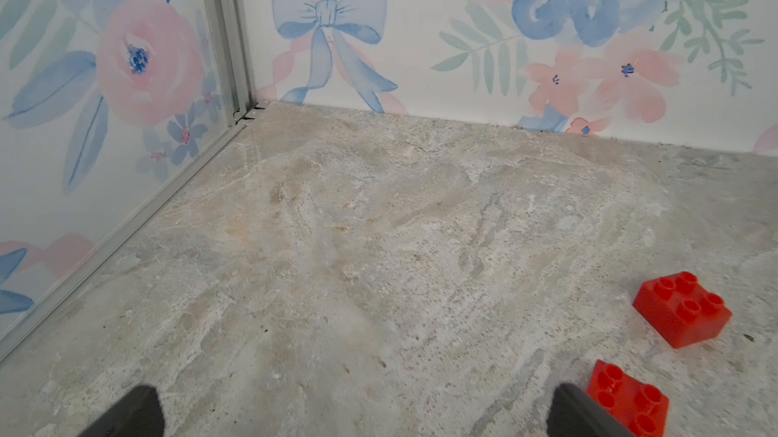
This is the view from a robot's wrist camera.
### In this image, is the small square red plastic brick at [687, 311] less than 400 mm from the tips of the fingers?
Yep

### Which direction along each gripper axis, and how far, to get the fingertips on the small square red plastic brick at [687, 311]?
Right: 183 mm, down: 80 mm and forward: 105 mm

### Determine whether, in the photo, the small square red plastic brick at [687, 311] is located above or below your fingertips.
Above

